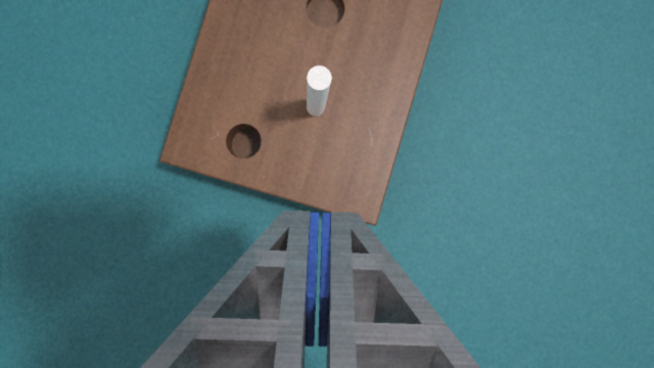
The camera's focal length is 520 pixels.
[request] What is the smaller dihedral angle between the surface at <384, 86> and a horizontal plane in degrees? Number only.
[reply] 0
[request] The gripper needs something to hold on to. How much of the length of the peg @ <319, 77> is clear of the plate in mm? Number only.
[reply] 40
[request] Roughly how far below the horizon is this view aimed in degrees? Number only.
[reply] 87
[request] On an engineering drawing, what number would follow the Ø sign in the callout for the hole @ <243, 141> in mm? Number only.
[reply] 11
